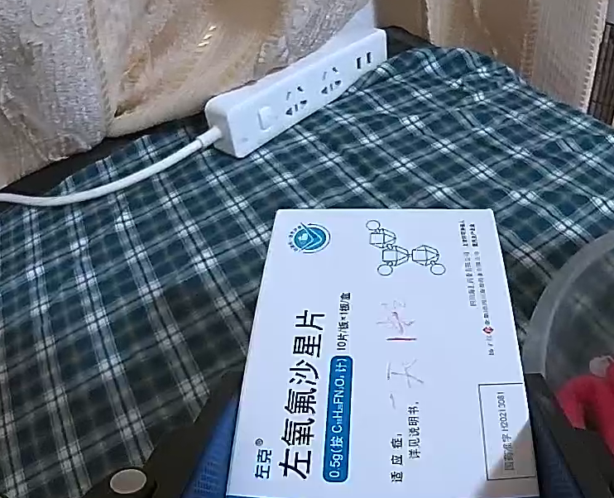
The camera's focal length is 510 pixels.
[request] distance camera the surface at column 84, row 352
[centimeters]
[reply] It's roughly 26.8 centimeters from the lens.
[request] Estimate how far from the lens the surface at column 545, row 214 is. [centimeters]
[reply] Estimated at 28.6 centimeters.
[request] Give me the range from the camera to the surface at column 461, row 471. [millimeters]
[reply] Looks like 93 millimeters.
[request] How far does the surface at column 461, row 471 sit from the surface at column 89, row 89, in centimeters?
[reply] I'd say 36.3 centimeters.
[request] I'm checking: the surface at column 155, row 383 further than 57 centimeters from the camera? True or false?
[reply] false
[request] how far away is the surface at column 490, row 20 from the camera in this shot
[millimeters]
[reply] I'd estimate 508 millimeters.
